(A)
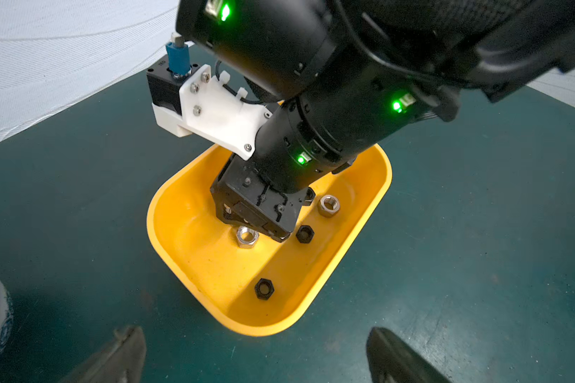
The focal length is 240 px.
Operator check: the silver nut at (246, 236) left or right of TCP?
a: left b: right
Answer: a: left
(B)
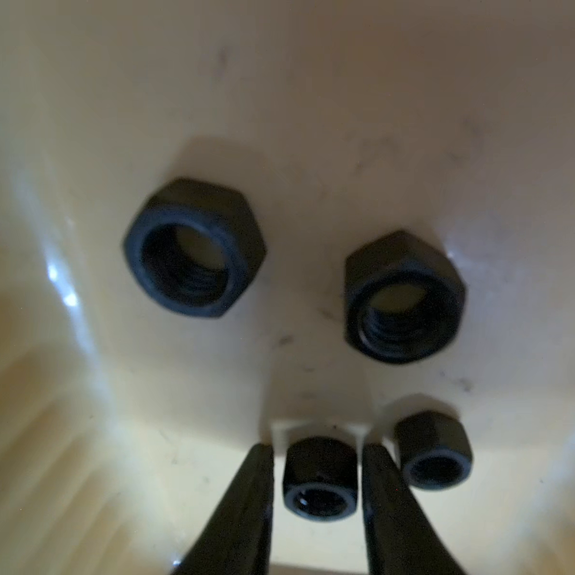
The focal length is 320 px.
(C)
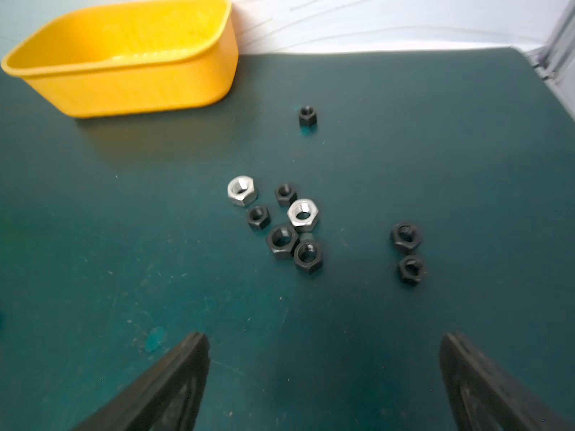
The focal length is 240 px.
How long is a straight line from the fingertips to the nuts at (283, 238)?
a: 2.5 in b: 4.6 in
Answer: b: 4.6 in
